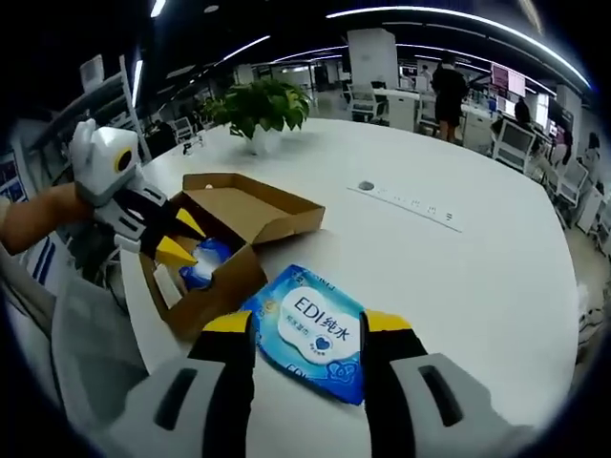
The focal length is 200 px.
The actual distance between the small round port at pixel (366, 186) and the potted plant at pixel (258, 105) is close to 44.5 centimeters.
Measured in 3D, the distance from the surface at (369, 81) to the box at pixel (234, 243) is 563.8 centimeters.
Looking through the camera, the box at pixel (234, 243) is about 29.4 centimeters away.
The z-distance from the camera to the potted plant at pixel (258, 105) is 57.3 centimeters.
